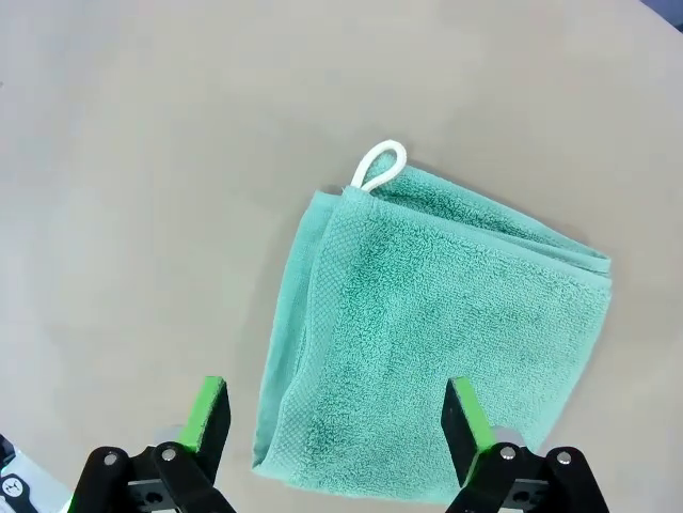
**Less than 200 millimeters from the camera: is that where the point at 259,390 is?**
no

**Estimate the real-world distance between the point at 559,466 and the point at 438,398. (in mm) Leave out the unit.**
137

**Which sits in front relative to the camera, the point at 254,234 or the point at 559,466?**
point at 559,466

